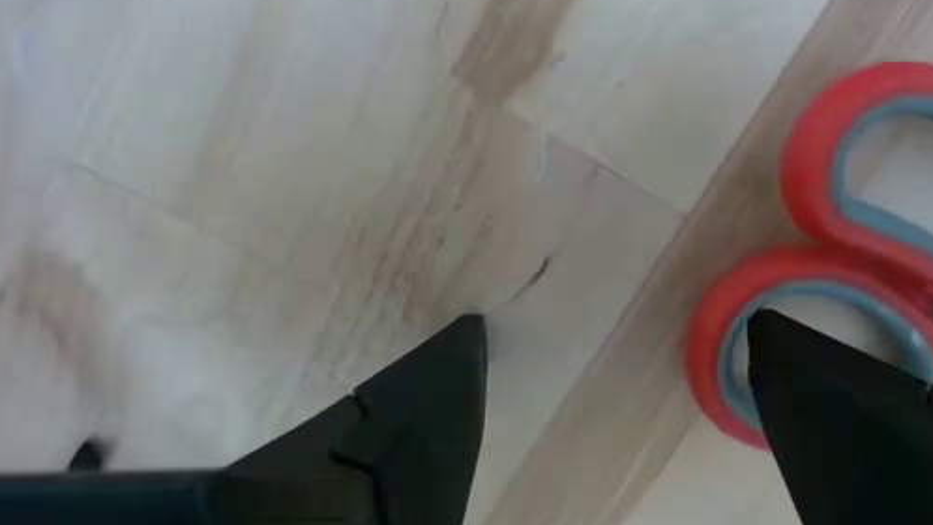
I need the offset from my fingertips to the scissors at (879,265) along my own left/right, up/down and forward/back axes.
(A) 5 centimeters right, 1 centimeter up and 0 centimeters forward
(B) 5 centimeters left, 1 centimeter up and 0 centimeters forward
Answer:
A
